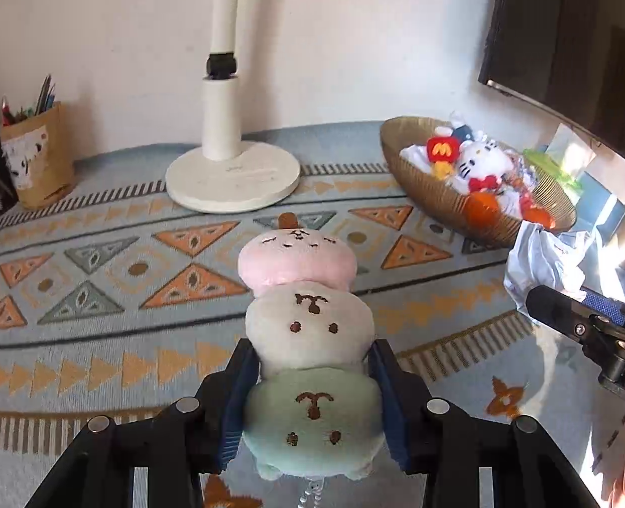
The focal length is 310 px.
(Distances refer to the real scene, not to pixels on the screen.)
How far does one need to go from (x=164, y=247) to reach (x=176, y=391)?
13.9cm

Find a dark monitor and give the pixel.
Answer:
(565, 33)

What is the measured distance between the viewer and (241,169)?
33.8 centimetres

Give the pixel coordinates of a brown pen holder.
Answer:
(40, 158)

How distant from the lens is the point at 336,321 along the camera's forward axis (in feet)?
0.35

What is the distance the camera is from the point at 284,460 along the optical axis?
0.08 meters

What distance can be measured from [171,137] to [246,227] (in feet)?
0.72

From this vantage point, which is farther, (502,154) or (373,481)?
(502,154)

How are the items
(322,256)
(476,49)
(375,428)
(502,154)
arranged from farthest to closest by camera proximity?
(476,49), (502,154), (322,256), (375,428)

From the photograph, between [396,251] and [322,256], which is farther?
[396,251]

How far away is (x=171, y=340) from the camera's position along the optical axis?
18.9 centimetres

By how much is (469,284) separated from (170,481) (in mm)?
280

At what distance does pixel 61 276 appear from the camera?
0.21 metres

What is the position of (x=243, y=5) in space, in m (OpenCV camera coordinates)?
(-0.086, -0.318, 0.292)

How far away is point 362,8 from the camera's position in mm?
332

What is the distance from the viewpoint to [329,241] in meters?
0.14

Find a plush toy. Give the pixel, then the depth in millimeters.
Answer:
[307,334], 103 millimeters

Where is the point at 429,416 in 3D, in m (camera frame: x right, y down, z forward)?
(0.032, 0.043, 0.070)

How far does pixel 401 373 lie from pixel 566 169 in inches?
24.45

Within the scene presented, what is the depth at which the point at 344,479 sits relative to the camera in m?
0.14
